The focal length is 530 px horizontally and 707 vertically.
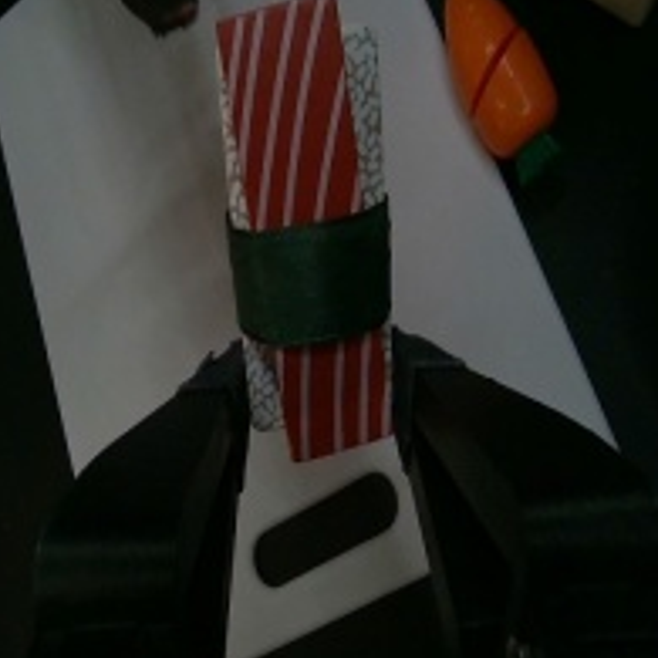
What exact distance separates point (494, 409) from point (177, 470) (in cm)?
5.7

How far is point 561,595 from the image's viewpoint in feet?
0.247

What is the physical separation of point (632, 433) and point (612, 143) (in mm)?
108

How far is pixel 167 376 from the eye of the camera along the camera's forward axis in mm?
324

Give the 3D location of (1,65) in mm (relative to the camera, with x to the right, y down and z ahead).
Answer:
(-256, -154, 387)

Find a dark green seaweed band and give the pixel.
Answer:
(308, 271)

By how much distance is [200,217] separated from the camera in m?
0.327

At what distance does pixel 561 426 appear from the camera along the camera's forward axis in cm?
9.3

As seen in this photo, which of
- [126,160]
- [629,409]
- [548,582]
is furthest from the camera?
[126,160]

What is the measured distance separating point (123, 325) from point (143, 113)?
10.9 centimetres

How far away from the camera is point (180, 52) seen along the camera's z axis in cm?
34.1

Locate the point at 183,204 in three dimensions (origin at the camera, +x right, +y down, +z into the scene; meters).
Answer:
(-0.093, -0.060, 0.331)

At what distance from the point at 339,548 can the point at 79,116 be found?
11.09 inches

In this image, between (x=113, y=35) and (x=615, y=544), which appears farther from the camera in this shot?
(x=113, y=35)

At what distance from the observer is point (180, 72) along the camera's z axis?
340 millimetres

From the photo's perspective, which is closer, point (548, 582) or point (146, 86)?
point (548, 582)

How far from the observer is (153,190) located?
13.30 inches

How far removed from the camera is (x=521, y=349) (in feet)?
0.896
